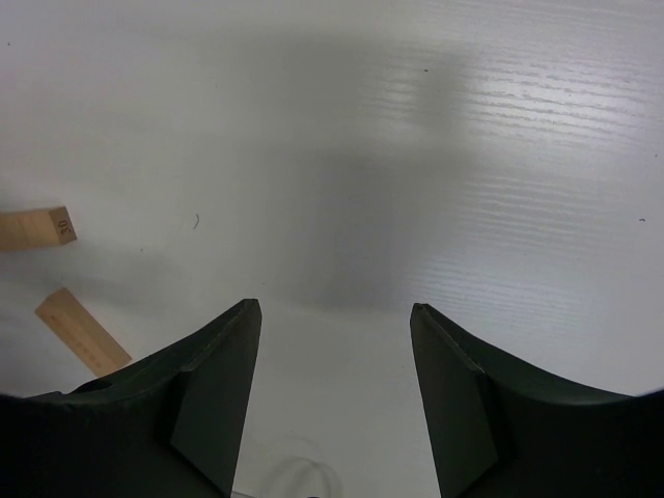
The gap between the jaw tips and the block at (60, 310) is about 0.251 metres.
